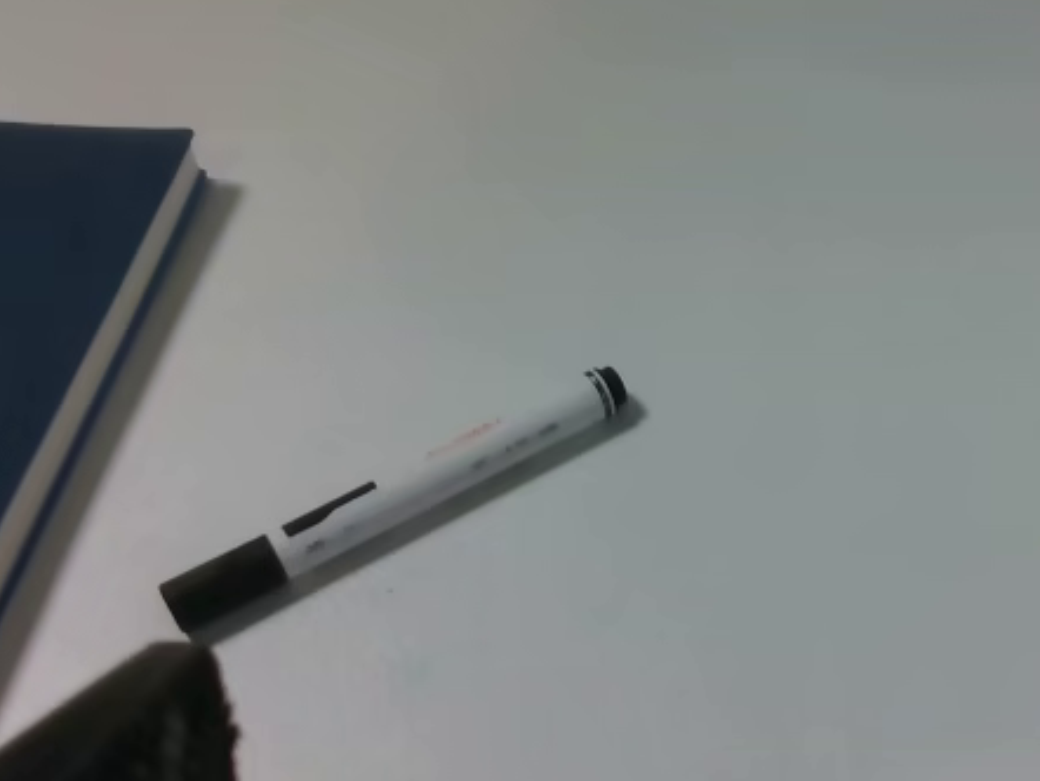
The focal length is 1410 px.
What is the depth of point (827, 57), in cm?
56.2
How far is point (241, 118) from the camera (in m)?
0.54
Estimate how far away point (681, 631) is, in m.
0.39
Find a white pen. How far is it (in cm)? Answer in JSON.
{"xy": [264, 565], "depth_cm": 40.0}
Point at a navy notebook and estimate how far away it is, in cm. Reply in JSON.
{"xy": [81, 203], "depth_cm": 47.5}
